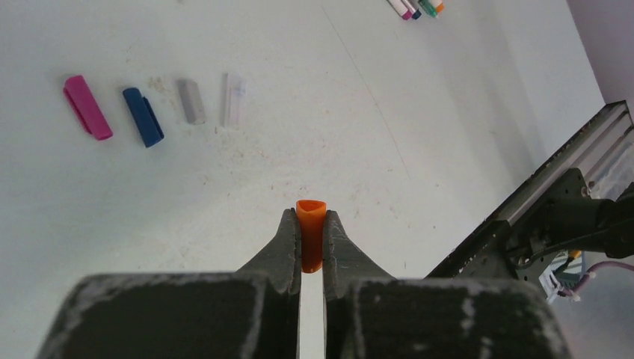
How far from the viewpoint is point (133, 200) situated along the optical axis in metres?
0.221

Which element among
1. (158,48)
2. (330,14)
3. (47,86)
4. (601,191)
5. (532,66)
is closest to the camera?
(47,86)

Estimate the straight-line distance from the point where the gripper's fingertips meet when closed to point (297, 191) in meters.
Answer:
0.126

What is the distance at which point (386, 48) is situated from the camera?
0.331 metres

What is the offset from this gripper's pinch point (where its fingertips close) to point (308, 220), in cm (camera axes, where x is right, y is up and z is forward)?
(-0.2, 0.2, -2.2)

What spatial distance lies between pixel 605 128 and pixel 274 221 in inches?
22.27

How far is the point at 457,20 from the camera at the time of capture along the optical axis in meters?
0.384

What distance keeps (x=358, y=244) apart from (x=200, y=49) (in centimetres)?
21.2

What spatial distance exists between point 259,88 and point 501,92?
31.8 centimetres

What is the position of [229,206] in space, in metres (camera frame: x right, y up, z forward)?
(-0.069, -0.020, 0.249)

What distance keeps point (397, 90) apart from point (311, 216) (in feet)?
0.808

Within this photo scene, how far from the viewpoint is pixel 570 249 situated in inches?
14.81

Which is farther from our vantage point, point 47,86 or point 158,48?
point 158,48

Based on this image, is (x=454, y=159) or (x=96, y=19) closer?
(x=96, y=19)

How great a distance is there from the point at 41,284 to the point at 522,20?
1.939 ft

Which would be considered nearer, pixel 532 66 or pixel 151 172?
pixel 151 172

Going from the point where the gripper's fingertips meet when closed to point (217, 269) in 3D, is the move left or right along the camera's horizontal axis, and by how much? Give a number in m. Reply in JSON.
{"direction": "left", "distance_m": 0.075}

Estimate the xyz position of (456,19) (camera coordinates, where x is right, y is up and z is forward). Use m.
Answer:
(0.165, 0.193, 0.383)

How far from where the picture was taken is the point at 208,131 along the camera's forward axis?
247mm

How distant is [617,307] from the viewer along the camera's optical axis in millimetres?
483

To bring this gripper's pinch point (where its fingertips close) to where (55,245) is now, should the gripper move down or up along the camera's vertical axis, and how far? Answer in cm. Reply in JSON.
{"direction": "down", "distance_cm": 2.3}

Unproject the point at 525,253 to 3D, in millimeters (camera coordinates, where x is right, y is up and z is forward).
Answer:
(246, -88, 379)

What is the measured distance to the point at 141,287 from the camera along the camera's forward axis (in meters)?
0.034

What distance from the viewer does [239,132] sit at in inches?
10.13

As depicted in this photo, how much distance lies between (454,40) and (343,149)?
0.689 ft

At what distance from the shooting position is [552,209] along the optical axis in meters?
0.398

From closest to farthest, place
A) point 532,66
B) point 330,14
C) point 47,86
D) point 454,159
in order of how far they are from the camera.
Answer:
point 47,86
point 330,14
point 454,159
point 532,66
